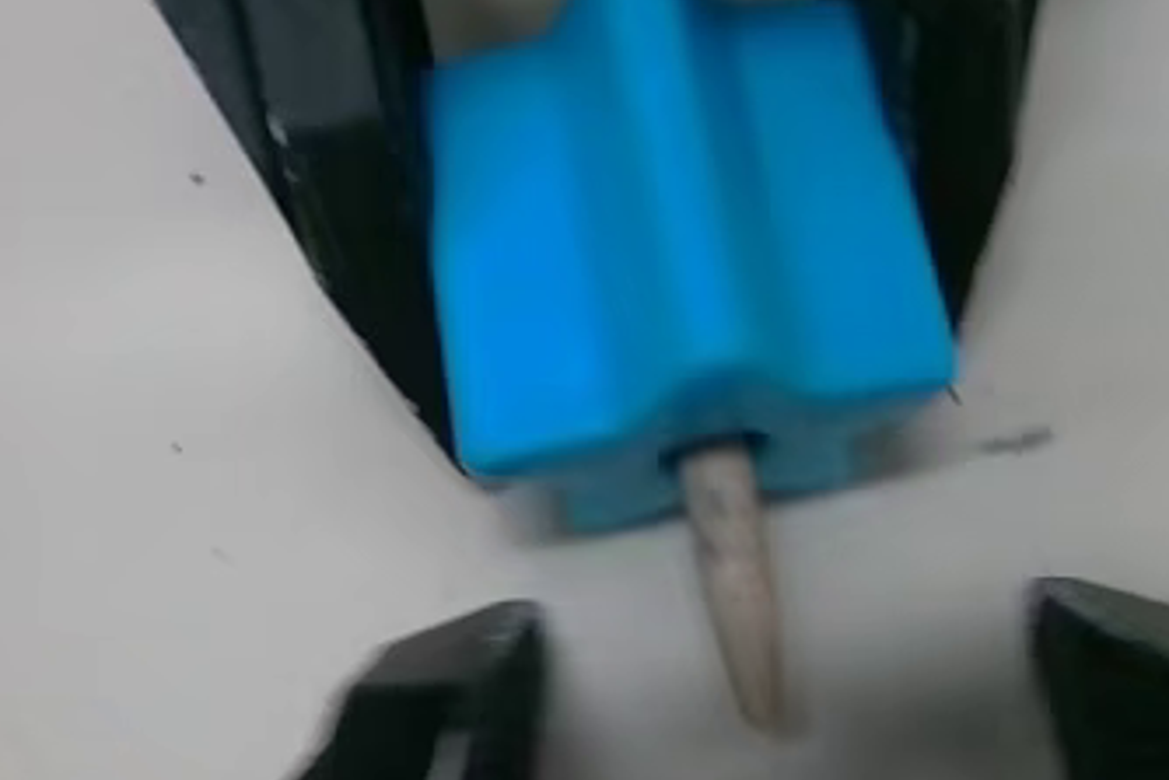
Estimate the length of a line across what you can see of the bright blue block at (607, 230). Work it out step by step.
Physical span ≈ 3.1 cm
Endpoints: (436, 261), (904, 177)
Span in the image = √((904 - 436)² + (261 - 177)²) = 475 px
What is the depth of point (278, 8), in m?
0.08
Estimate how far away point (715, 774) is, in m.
0.10
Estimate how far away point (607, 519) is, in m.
0.10
